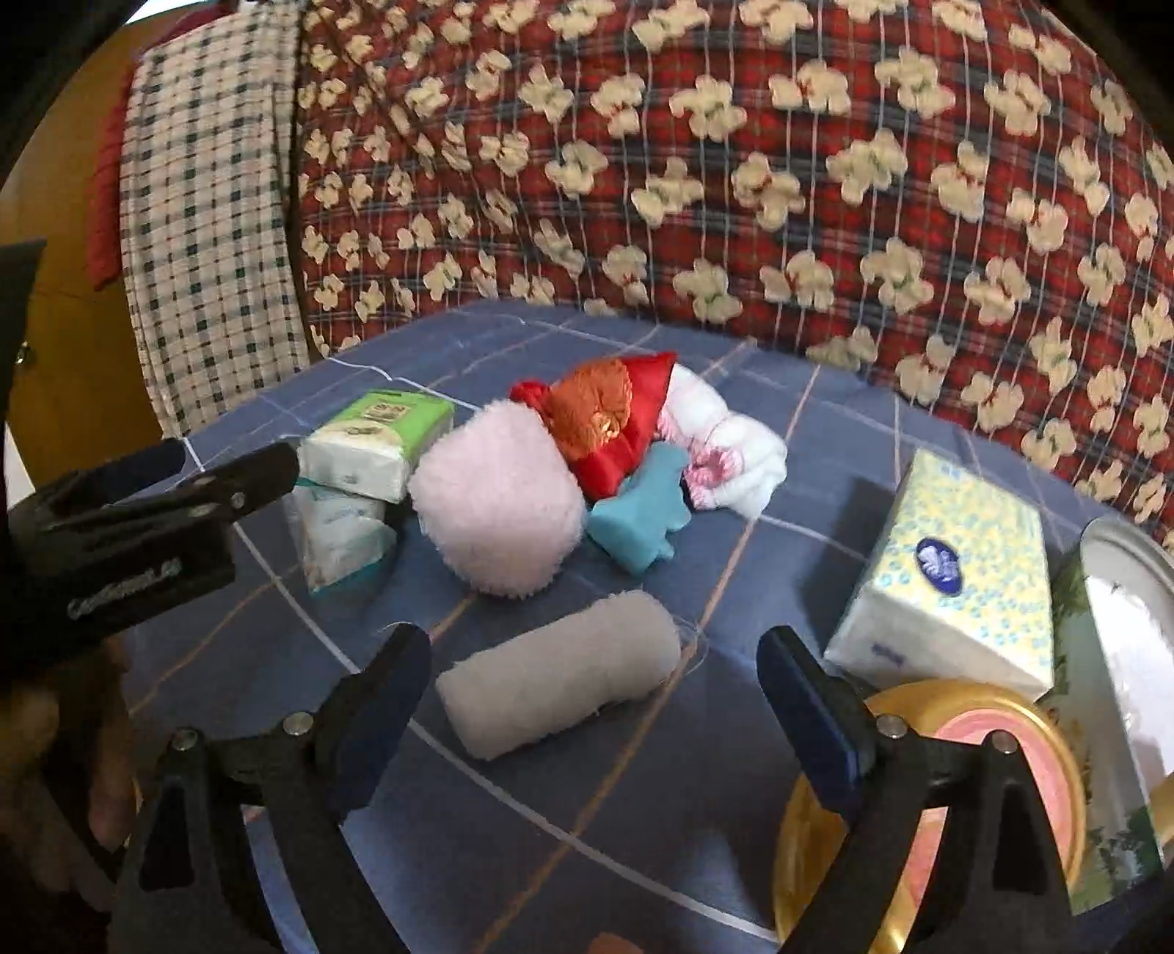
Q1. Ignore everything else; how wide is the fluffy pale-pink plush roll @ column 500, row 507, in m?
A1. about 0.066 m

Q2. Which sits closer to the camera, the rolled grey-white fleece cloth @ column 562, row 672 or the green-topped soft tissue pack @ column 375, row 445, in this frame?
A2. the rolled grey-white fleece cloth

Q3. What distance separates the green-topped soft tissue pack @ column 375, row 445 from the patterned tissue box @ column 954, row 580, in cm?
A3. about 23.1 cm

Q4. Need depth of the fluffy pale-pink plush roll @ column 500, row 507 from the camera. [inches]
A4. about 6.7 in

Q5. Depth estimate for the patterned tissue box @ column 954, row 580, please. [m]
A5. about 0.125 m

